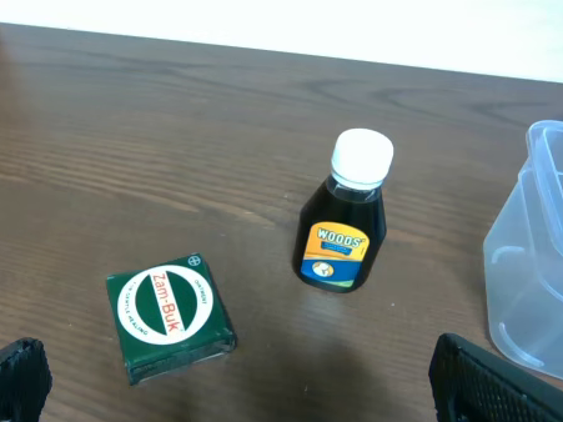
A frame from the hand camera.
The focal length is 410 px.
In pixel coordinates where y counts downward from the top row, which of the white cap at (365, 147) or the dark bottle at (342, 215) has the smaller y value?
(A) the dark bottle
(B) the white cap
-> B
If a gradient fades the image to black at its top edge, which of the dark bottle at (342, 215) or the white cap at (365, 147) would be dimmed more?
(A) the white cap
(B) the dark bottle
-> A
